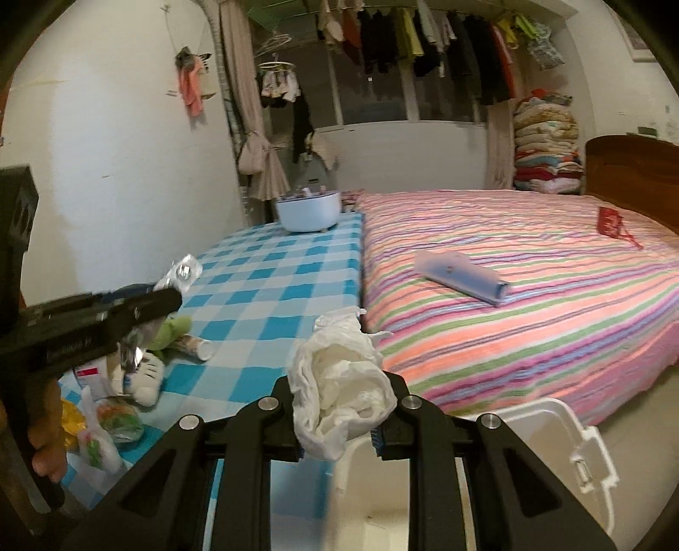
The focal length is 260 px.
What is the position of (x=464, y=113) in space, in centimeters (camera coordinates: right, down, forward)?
(137.2, -191.3, 213.7)

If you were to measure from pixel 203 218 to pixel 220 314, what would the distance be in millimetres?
988

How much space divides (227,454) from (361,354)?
5.3 cm

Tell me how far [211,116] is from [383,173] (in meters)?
1.822

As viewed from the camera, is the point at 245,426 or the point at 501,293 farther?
the point at 501,293

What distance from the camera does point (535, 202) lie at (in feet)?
3.270

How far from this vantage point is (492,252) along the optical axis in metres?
0.475

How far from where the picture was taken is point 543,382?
26.6 centimetres

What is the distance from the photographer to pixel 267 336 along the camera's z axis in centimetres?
34.4

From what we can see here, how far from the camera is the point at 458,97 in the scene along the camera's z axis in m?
2.036

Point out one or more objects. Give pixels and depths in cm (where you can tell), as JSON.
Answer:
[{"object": "white plastic bin", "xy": [564, 428]}, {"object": "crumpled white tissue wad", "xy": [343, 381], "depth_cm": 7.4}]

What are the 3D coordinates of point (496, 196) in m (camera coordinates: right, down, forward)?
(0.826, -0.482, 1.130)

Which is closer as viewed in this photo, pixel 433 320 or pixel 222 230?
pixel 433 320

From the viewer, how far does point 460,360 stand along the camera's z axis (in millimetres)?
264

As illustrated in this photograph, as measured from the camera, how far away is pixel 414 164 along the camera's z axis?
243.9cm

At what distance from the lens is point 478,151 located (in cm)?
228.1

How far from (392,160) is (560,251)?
235.2 centimetres

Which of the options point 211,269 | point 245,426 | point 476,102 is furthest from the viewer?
point 476,102
